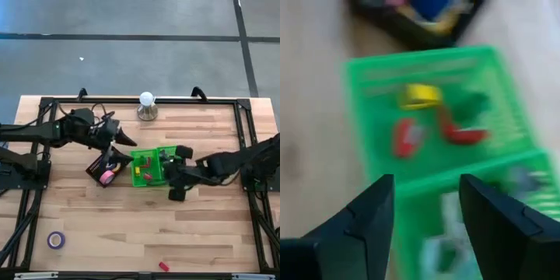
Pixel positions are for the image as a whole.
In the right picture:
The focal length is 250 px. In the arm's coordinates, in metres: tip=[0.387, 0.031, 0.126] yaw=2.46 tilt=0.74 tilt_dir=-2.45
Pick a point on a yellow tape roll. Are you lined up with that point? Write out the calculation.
Yellow tape roll: pixel (421, 95)
Spot straight below the gripper: (392, 211)
Offset right in the picture: about 0.022 m
Offset up in the picture: about 0.109 m
Picture right, in the arm's axes = (cos(yaw), sin(yaw)) = (cos(2.46), sin(2.46)) = (-0.777, 0.630)
Picture up, in the arm's axes = (-sin(yaw), cos(yaw)) = (-0.630, -0.777)
Move = offset right * picture right + offset up * picture up = 0.022 * (-0.777, 0.630) + 0.109 * (-0.630, -0.777) = (-0.086, -0.071) m
Goal = tip + move = (0.387, 0.031) + (-0.086, -0.071) = (0.301, -0.040) m
Length of the move = sqrt((-0.086)^2 + (-0.071)^2) = 0.112 m
Lined up (within 0.02 m)? 0.112 >= 0.02, so no
